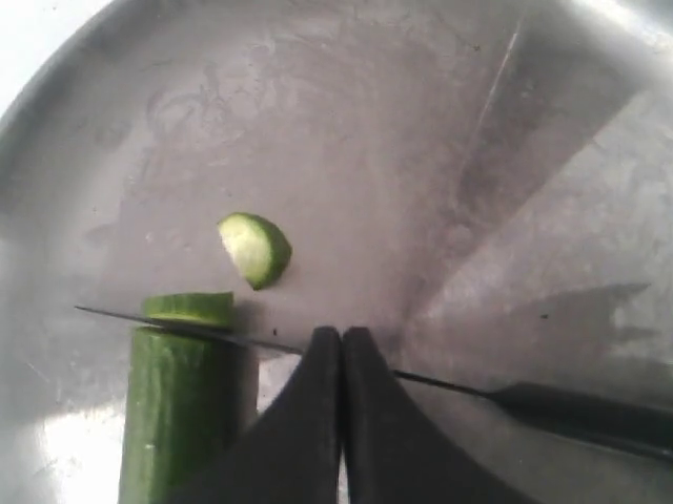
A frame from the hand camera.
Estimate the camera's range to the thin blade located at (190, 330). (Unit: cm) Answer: approximately 13.9 cm
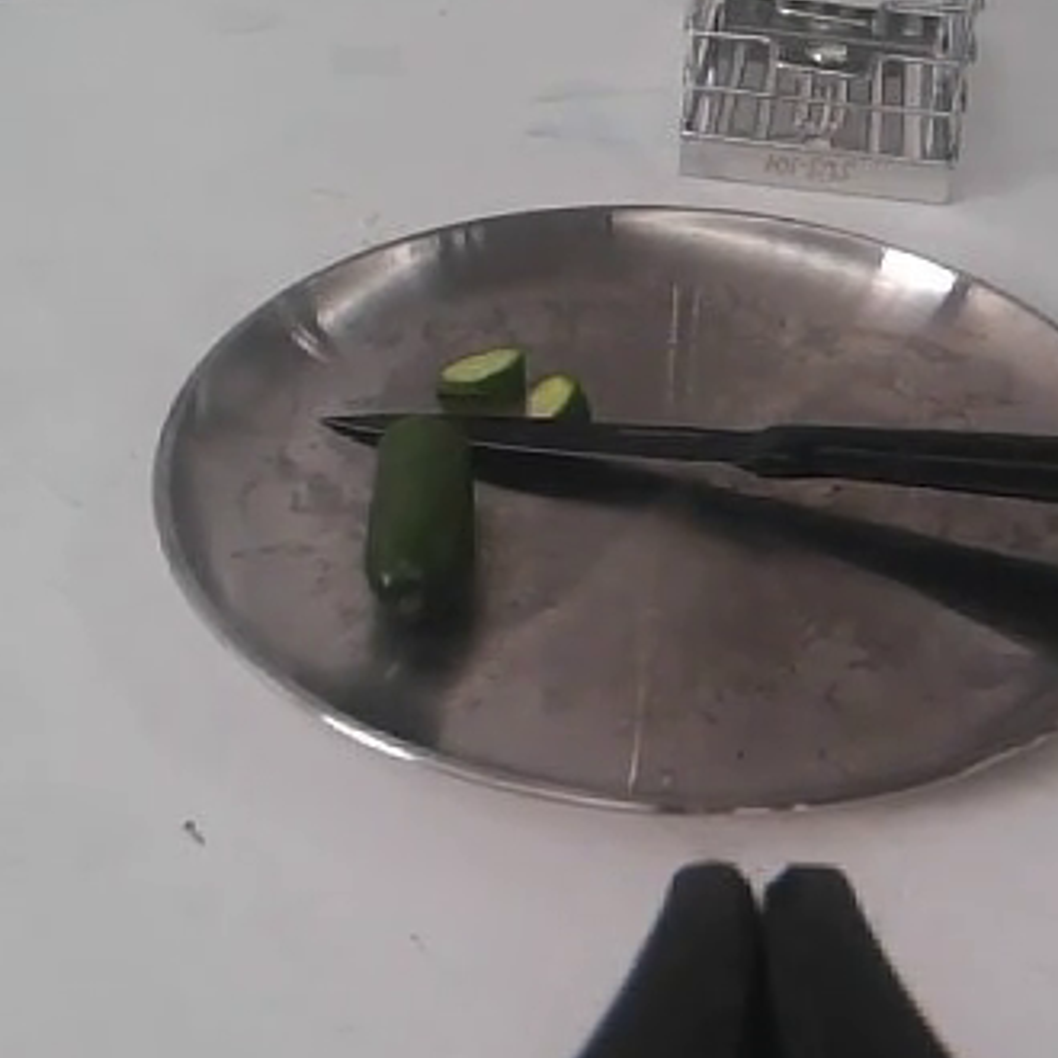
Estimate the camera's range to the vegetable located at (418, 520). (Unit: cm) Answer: approximately 36.7 cm
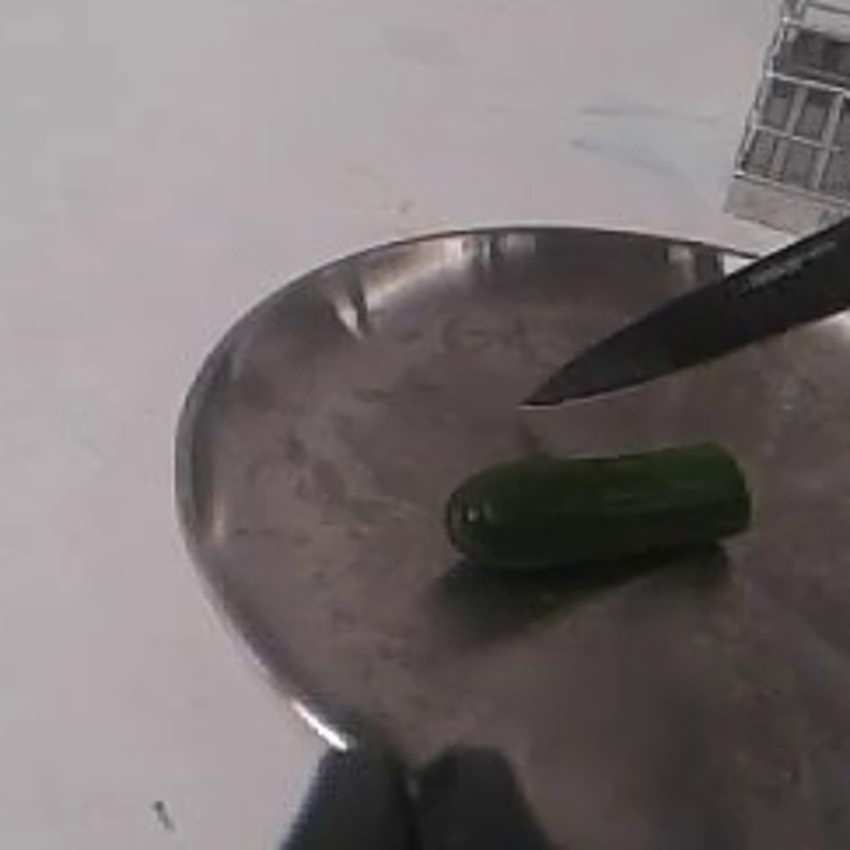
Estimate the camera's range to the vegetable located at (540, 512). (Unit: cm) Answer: approximately 39.3 cm
